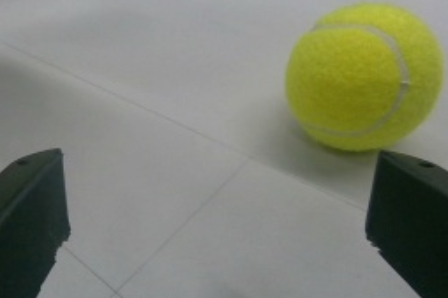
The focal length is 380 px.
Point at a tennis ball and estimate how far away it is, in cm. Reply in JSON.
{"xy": [364, 73], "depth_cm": 15.2}
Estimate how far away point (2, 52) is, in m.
0.30
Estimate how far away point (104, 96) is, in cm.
24.8
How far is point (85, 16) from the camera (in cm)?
34.3
